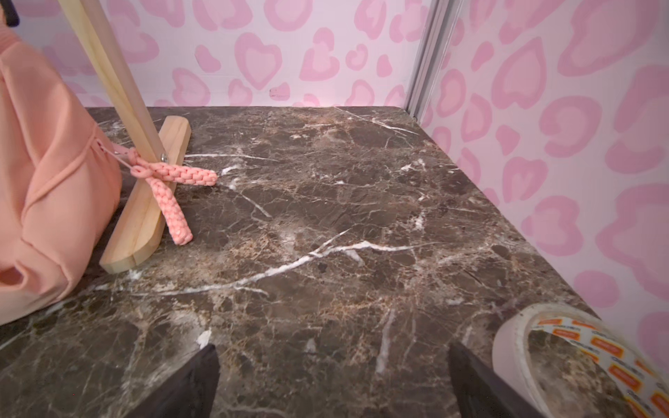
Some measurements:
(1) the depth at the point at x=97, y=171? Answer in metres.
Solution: 0.18 metres
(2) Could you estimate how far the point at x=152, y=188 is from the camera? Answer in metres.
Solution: 0.20 metres
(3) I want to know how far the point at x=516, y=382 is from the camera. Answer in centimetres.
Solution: 13 centimetres
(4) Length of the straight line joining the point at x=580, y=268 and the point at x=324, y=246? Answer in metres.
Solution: 0.28 metres
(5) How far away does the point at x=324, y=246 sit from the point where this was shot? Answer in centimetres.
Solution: 21 centimetres
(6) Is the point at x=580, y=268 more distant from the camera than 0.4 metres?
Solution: no
